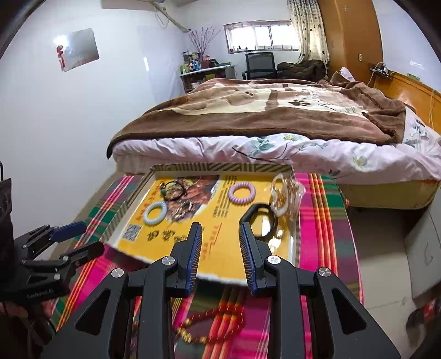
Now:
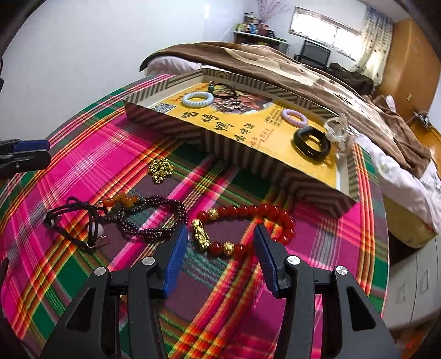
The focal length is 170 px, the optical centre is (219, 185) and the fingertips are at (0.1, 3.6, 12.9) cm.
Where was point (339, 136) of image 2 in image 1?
[281, 209]
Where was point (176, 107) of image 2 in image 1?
[141, 228]
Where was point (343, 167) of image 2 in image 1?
[294, 235]
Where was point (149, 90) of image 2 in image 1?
[115, 218]
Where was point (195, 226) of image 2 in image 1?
[179, 332]
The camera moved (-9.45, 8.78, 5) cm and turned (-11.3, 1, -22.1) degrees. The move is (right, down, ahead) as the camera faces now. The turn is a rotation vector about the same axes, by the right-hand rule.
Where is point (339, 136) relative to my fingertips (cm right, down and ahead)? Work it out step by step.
Match in image 1: (281, 209)
Lens distortion: too large to triangulate
Depth: about 18.6 cm
Right of the camera: about 16.9 cm
Down from the camera: about -6.8 cm
From the fingertips = (right, down, depth) - fingertips = (16.9, -6.8, 18.6) - (0.1, 3.6, 12.9) = (16.8, -10.4, 5.7) cm
If I closed now, would that point be between the fingertips? no
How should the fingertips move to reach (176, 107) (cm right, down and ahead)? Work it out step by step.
Match in image 1: (141, 228)
Lens distortion: too large to triangulate
Depth: about 24.8 cm
Right of the camera: about -6.9 cm
Down from the camera: about -12.5 cm
From the fingertips = (right, down, depth) - fingertips = (-6.9, -12.5, 24.8) - (0.1, 3.6, 12.9) = (-7.0, -16.1, 11.9) cm
If I closed now, would that point be between the fingertips? no
